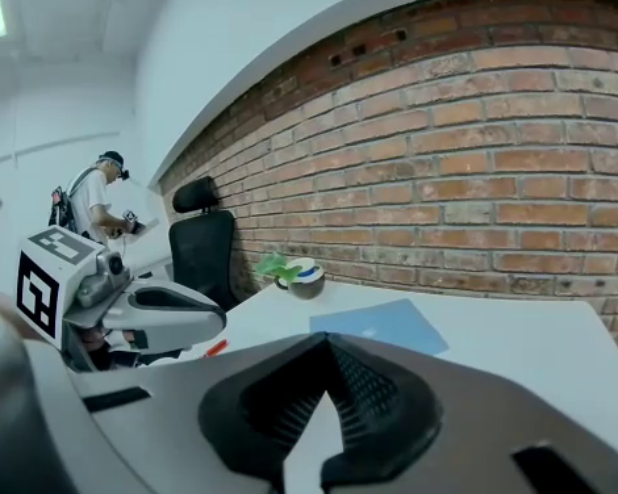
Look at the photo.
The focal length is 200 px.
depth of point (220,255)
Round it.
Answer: About 100 cm.
